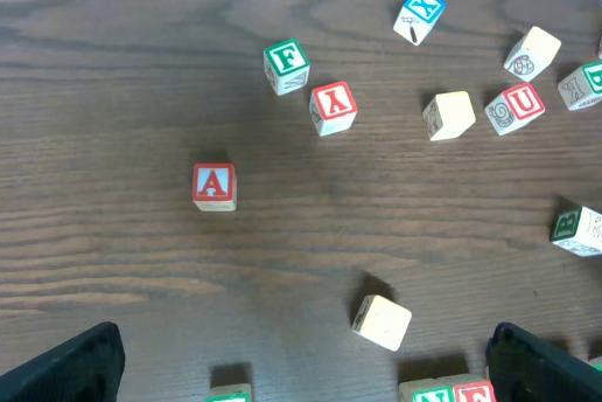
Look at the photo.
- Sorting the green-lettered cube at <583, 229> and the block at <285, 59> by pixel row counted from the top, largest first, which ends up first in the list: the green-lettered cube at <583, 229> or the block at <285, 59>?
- the green-lettered cube
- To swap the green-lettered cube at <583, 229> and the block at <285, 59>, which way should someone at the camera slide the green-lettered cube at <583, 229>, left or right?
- left
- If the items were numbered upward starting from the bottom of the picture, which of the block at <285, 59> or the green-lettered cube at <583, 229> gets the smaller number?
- the green-lettered cube
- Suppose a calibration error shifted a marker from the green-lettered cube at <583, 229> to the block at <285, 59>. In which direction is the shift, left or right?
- left
